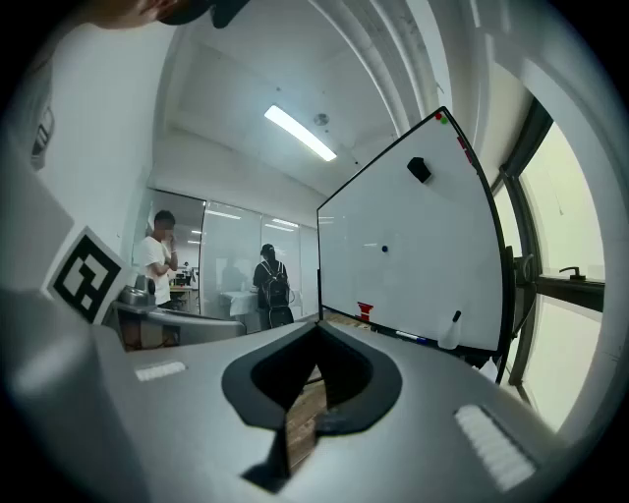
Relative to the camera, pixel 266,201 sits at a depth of 2.93 m.
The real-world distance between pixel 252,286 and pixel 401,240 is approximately 2.65 m.
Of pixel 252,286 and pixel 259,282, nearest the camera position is pixel 259,282.
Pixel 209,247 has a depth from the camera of 2.15 m.
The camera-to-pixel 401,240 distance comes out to 0.60 m.
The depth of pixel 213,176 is 2.16 m.
